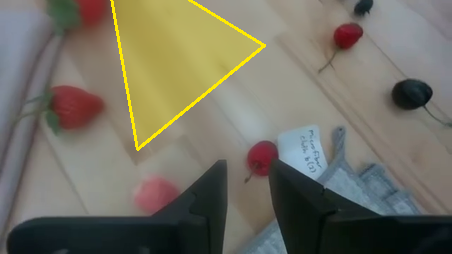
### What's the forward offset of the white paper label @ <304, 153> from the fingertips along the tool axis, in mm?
~60mm

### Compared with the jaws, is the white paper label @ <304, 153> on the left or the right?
Right

